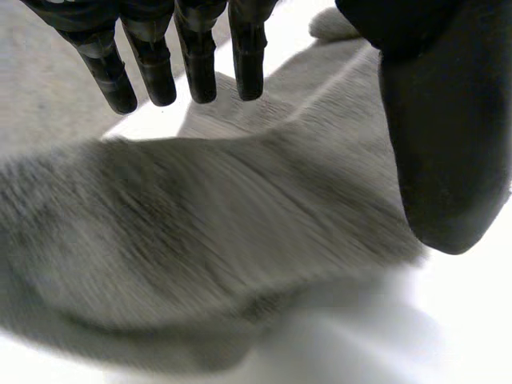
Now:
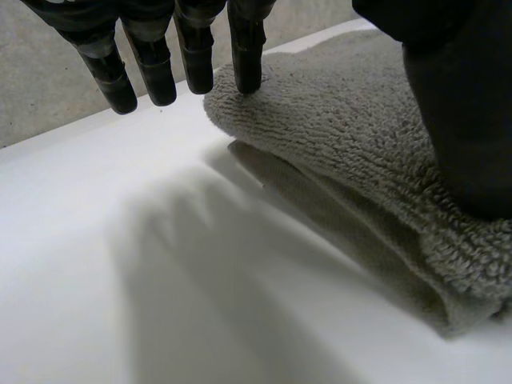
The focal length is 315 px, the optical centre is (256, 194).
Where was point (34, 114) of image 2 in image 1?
[89, 120]
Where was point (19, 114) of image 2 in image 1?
[78, 123]
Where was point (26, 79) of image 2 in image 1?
[76, 90]
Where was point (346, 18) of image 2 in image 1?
out of view
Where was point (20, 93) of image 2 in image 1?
[74, 104]
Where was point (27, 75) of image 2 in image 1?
[76, 86]
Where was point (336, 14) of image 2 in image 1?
out of view
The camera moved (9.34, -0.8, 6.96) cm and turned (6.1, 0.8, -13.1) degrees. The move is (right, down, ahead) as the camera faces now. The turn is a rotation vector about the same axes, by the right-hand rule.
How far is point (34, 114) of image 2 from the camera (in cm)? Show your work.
Match in image 1: (89, 120)
Lens distortion: small
With the camera's turn undone = (89, 120) rotated by (-6.1, -0.8, 13.1) degrees = (105, 119)
Shift in x = 105 - 34 = 71 px
Pixels from centre = 105 - 256 = -151 px
Depth = (focal length × move right - pixels from centre × move ahead) / shift = (315 × 9.34 - (-151) × 6.96) / 71 = (2942.1 - (-1050.96)) / 71 = 3993.06 / 71 = 56.2 cm
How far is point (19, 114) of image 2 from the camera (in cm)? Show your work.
Match in image 1: (78, 123)
Lens distortion: small
With the camera's turn undone = (78, 123) rotated by (-6.1, -0.8, 13.1) degrees = (93, 119)
Shift in x = 93 - 19 = 74 px
Pixels from centre = 93 - 256 = -163 px
Depth = (focal length × move right - pixels from centre × move ahead) / shift = (315 × 9.34 - (-163) × 6.96) / 74 = (2942.1 - (-1134.48)) / 74 = 4076.58 / 74 = 55.1 cm
